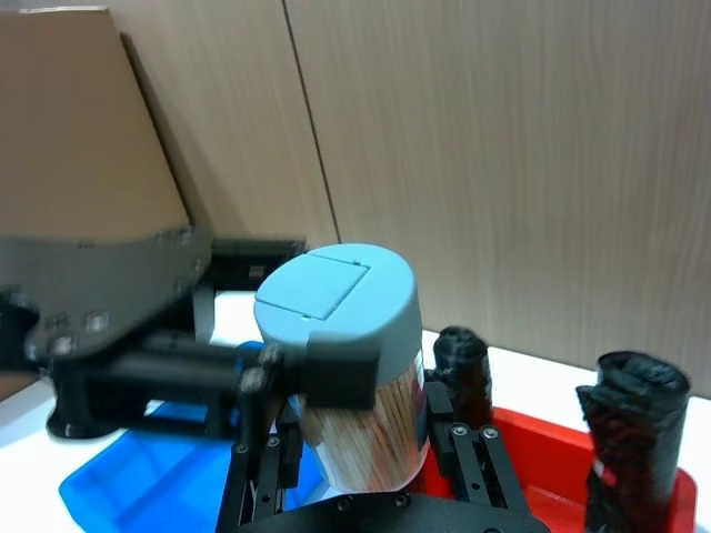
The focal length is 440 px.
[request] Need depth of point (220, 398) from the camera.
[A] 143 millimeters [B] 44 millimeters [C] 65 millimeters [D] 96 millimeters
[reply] [D] 96 millimeters
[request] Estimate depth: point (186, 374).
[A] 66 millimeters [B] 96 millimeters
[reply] [B] 96 millimeters
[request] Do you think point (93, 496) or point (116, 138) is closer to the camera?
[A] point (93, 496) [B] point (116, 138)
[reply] [A] point (93, 496)
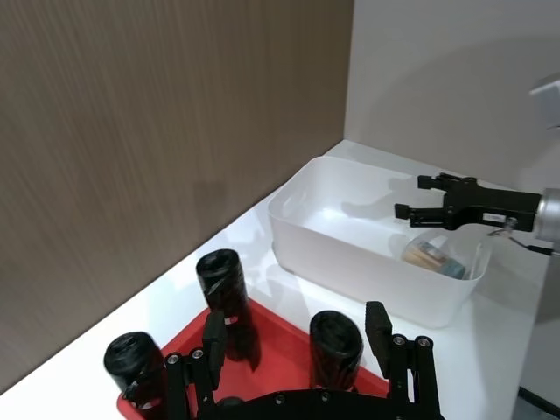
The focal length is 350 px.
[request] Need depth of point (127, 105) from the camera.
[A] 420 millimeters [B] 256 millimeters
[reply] [A] 420 millimeters
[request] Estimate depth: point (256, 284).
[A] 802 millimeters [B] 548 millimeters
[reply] [B] 548 millimeters
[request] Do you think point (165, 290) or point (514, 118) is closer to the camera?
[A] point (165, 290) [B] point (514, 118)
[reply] [A] point (165, 290)
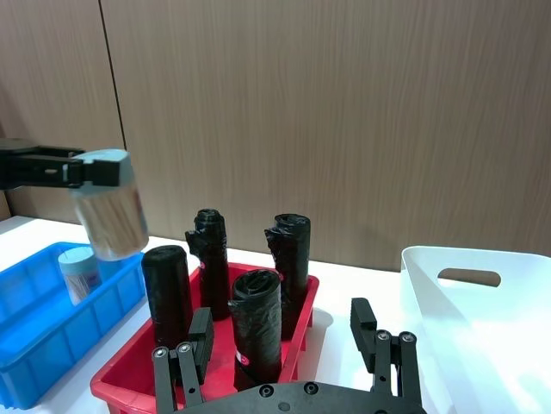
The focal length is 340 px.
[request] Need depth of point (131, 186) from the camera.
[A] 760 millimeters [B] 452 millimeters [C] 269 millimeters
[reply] [C] 269 millimeters
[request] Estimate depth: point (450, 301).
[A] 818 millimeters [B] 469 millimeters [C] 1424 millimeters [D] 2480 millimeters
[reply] [B] 469 millimeters
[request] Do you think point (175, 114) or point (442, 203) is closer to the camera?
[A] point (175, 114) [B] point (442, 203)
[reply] [B] point (442, 203)
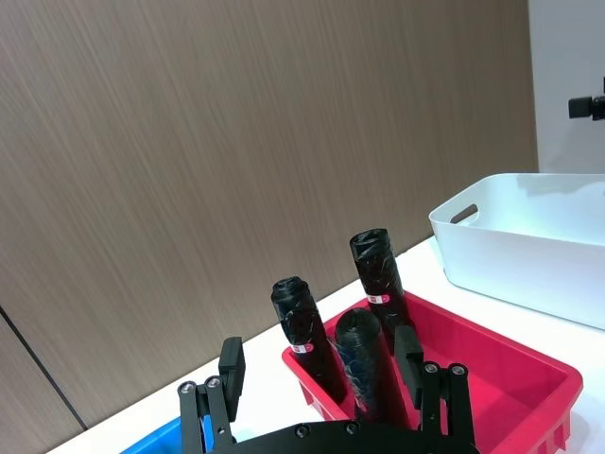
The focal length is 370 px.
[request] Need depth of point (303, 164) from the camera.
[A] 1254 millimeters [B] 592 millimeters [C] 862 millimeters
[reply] [B] 592 millimeters
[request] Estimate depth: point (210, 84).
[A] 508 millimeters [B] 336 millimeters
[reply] [A] 508 millimeters
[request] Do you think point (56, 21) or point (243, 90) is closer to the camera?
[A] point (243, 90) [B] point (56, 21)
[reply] [B] point (56, 21)
